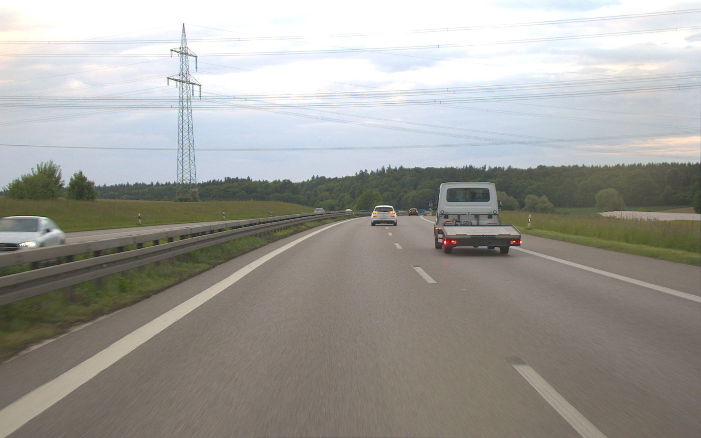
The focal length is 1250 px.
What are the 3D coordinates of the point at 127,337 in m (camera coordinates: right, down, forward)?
(-2.49, 1.37, 14.10)

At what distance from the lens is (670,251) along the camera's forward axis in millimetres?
36957

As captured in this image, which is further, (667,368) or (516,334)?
(516,334)

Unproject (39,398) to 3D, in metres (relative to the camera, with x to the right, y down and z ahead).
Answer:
(-2.39, 1.42, 9.69)

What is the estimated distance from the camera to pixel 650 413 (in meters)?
9.22

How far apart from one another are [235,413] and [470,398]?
6.45 feet

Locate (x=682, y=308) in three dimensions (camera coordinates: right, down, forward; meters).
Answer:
(4.93, 1.37, 18.46)

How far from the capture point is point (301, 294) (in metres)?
20.9

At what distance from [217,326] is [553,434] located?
7.57 m

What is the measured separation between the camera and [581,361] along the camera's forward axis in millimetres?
12172

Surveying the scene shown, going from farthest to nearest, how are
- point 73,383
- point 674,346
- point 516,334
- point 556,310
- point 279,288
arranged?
1. point 279,288
2. point 556,310
3. point 516,334
4. point 674,346
5. point 73,383

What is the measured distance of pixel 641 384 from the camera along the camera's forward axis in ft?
35.0

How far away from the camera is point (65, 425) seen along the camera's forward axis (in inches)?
335

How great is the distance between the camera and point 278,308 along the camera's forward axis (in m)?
18.3

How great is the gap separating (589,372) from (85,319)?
7.19 m

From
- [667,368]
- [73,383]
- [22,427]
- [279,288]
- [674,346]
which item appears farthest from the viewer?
[279,288]

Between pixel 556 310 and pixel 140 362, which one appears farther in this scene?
pixel 556 310

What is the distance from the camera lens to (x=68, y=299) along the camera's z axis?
55.1ft

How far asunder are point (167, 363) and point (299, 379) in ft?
5.23

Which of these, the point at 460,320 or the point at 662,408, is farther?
the point at 460,320

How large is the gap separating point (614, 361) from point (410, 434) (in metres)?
4.53

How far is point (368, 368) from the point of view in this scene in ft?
38.3

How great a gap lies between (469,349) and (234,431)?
5.12 m
